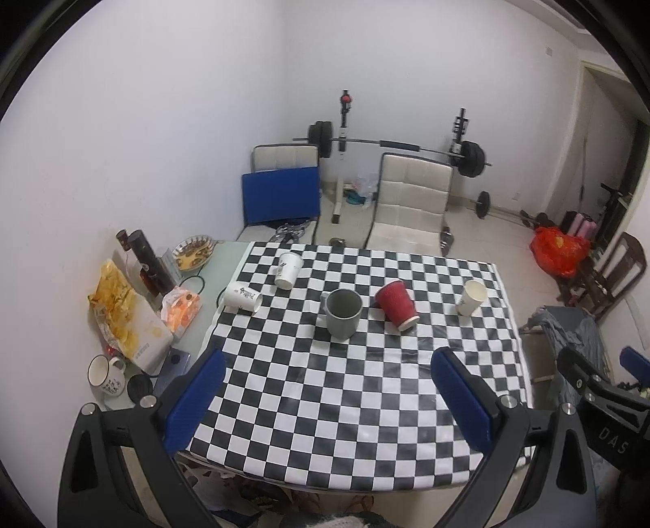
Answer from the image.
Spin the picture half a turn in its own plane. Which side of the white paper cup at x=475, y=294 is the grey mug at x=341, y=307 on then, left or right?
[1] left
[2] right
Answer: 2
Listing the grey mug at x=341, y=307 and the white paper cup at x=475, y=294 by position from left to right, someone accidentally reversed the order. Which ended up first, the white paper cup at x=475, y=294 or the grey mug at x=341, y=307?
[1] the white paper cup
[2] the grey mug
Answer: 1
